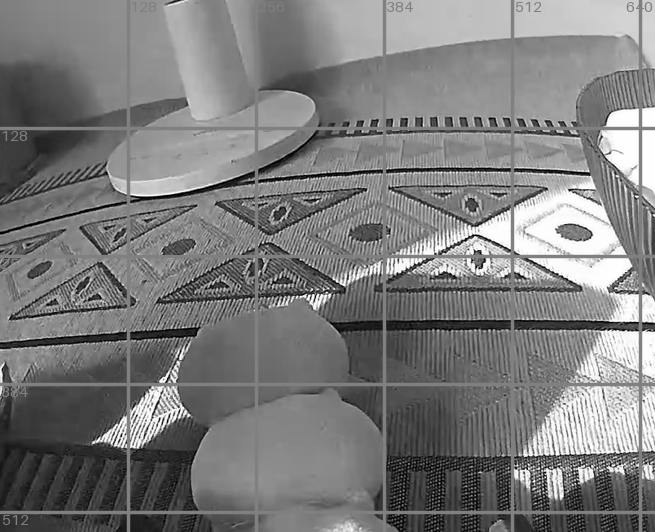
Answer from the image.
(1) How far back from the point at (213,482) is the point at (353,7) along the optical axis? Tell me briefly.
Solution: I'd say 26.3 centimeters.
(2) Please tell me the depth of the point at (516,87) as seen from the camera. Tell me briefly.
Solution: Roughly 35.6 centimeters.
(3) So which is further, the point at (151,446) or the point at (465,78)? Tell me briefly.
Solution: The point at (465,78) is further.
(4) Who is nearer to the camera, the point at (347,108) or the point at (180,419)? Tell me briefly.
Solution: It's the point at (180,419).
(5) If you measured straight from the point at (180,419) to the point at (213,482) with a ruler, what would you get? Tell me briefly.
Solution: It's about 5.6 centimeters.
